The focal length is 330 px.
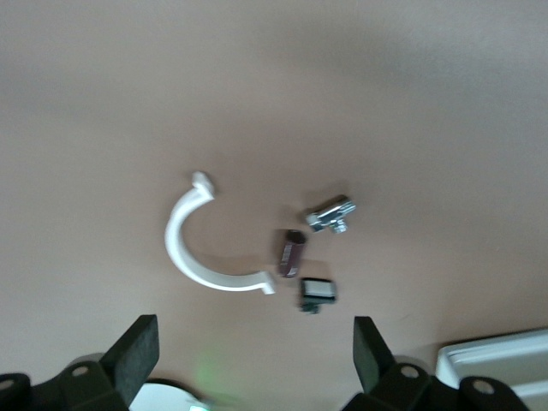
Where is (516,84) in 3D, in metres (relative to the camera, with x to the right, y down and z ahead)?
(0.256, -0.133, 0.351)

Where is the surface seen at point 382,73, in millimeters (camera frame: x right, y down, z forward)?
(108, -139, 337)

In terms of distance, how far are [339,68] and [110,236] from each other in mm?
344

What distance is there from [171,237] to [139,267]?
0.088 m

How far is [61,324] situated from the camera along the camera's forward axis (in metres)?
0.513

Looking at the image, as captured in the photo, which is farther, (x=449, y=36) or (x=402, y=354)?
(x=402, y=354)

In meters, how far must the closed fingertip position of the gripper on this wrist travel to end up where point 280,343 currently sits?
0.440

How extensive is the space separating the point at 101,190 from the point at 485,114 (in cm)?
44.9

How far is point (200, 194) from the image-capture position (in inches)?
15.07

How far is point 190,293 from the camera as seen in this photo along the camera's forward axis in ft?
1.614

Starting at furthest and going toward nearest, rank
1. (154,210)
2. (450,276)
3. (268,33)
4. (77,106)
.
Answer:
(450,276) → (154,210) → (77,106) → (268,33)

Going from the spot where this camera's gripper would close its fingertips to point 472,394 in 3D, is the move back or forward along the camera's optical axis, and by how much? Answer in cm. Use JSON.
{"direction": "back", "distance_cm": 7.1}

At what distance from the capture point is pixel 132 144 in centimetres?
36.3

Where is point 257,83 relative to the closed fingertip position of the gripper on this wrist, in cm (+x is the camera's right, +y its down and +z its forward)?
(-0.9, -19.0, 17.2)

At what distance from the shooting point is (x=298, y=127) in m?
0.363

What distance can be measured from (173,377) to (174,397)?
0.173 ft

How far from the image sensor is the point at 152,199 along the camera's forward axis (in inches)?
15.84

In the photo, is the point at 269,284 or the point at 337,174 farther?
the point at 269,284

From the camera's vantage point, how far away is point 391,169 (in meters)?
0.398

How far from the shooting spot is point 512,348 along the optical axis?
1.888 ft

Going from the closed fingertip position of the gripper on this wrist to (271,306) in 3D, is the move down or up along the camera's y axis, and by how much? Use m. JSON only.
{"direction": "down", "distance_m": 0.090}

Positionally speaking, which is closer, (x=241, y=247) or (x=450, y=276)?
(x=241, y=247)

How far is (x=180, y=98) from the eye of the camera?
340 millimetres

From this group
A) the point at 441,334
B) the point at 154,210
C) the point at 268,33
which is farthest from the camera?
the point at 441,334

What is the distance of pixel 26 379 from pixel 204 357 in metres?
0.527

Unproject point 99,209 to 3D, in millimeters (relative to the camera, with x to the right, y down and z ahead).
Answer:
(-217, 0, 406)

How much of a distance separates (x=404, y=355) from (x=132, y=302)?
0.487 m
